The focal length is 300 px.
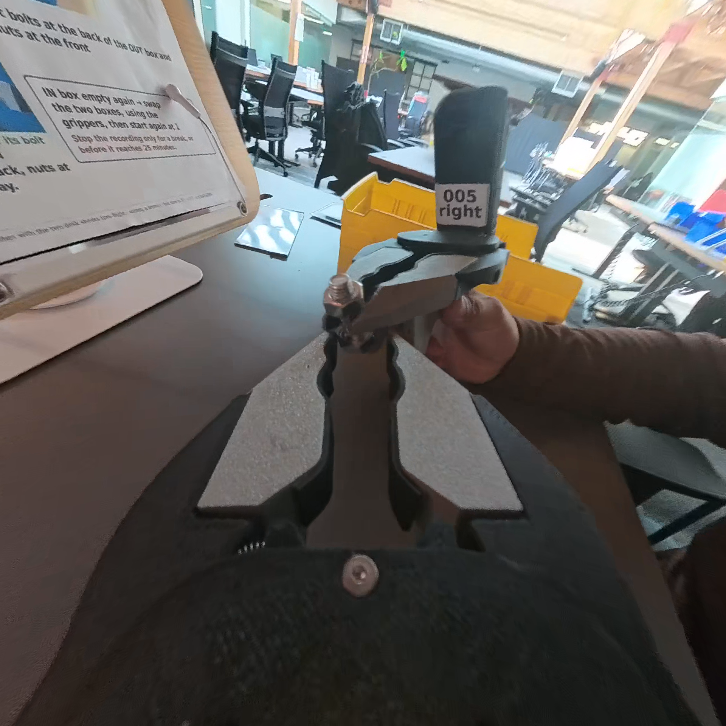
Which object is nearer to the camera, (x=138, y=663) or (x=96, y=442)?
(x=138, y=663)

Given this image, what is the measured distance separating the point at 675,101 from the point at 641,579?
7.870 m

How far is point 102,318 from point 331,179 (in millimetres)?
2190

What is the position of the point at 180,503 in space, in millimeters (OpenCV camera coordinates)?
(-38, 30, 64)

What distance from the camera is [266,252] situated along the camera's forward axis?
0.427m

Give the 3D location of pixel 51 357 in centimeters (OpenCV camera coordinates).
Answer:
(-22.3, -0.4, 21.9)

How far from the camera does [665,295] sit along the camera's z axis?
230.8cm

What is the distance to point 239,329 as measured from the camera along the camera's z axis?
0.295 m

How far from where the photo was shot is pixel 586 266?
12.462ft

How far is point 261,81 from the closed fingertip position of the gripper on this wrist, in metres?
4.314

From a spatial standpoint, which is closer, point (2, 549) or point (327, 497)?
point (327, 497)

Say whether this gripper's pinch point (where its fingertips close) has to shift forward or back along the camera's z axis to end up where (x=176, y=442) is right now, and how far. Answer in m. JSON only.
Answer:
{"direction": "forward", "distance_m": 0.045}

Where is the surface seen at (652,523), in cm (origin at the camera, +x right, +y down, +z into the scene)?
(113.2, 62.7, 118.9)

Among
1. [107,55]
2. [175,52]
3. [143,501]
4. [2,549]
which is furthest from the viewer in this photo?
[175,52]

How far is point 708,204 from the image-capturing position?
2565 mm

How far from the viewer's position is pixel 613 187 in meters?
4.427

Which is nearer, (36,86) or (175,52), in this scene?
(36,86)

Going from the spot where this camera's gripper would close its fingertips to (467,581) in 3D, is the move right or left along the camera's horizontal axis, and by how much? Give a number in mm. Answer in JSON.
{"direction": "right", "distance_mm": 17}

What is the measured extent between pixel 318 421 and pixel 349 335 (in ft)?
0.187

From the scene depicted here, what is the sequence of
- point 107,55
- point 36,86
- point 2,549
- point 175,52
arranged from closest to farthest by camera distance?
point 2,549 < point 36,86 < point 107,55 < point 175,52

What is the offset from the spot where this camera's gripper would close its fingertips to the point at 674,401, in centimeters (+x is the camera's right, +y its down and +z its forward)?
(26.6, 4.8, 10.8)

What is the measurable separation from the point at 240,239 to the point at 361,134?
6.260 feet

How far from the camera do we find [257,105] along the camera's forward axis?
3.219m

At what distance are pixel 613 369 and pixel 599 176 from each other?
7.035 feet

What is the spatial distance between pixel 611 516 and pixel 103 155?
1.439 ft

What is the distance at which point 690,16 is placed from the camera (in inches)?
164.77

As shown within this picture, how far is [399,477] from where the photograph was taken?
0.071 metres
